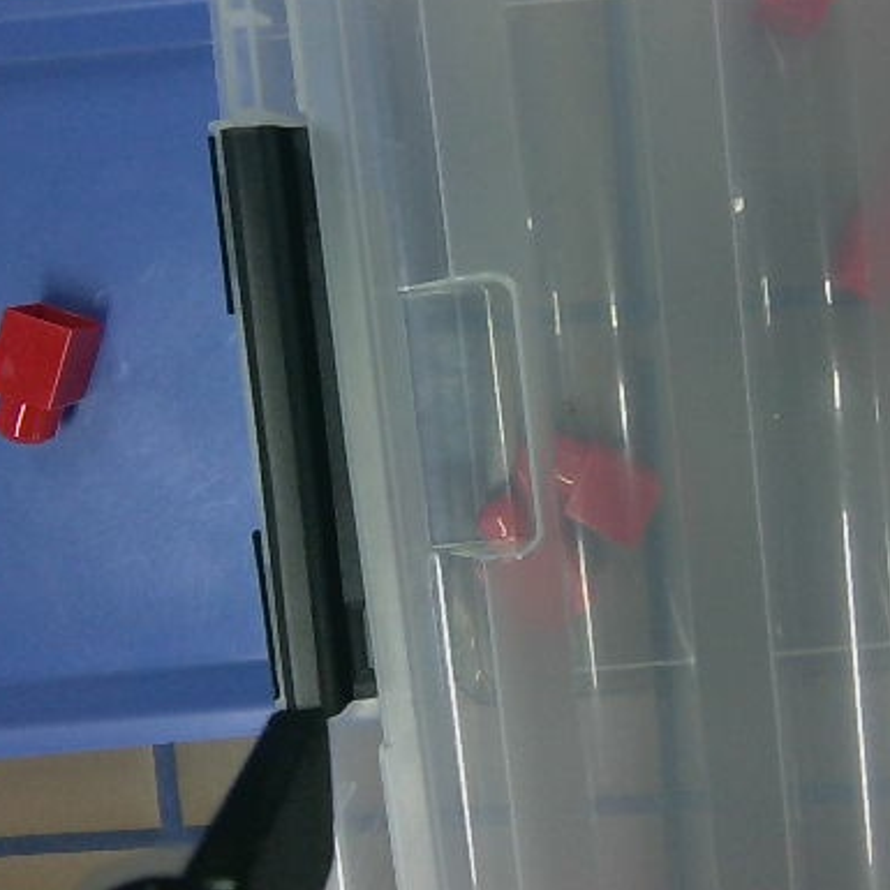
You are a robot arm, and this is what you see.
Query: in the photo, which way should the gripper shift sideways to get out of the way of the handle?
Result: right
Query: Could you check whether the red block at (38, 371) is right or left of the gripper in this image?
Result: left
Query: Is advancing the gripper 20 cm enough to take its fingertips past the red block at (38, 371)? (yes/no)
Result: No
